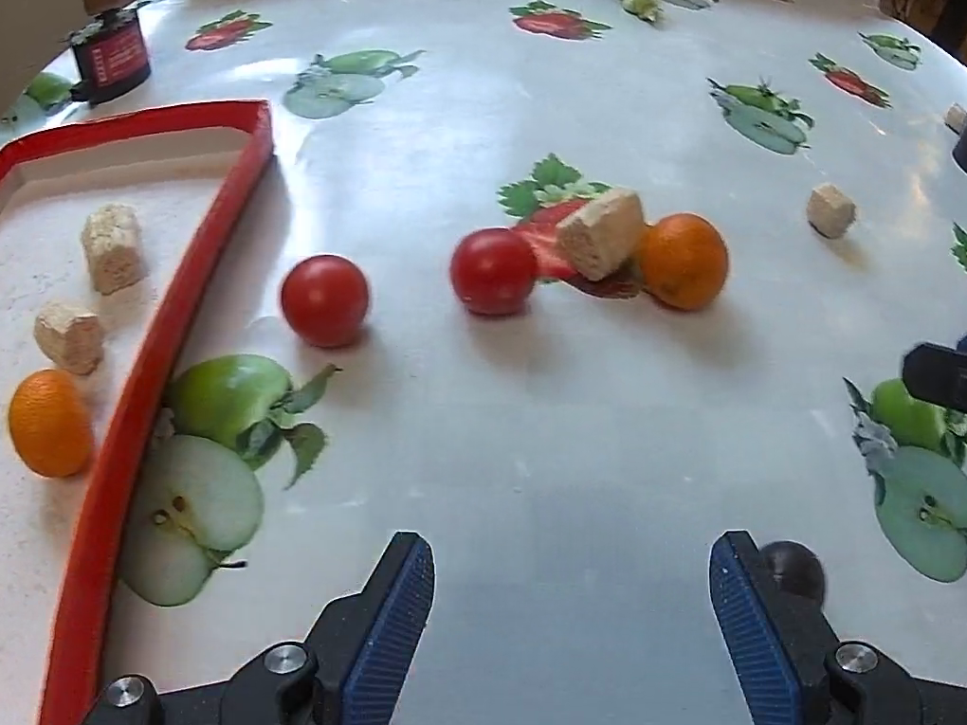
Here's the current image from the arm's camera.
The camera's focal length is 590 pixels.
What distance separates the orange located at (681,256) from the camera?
Maybe 20.7 centimetres.

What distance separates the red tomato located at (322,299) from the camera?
Maybe 17.7 centimetres.

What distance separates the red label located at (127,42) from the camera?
Maybe 26.4 centimetres.

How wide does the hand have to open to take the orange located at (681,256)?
Best guess: 3.6 centimetres.

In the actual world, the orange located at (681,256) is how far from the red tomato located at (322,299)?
Just about 12.6 centimetres.

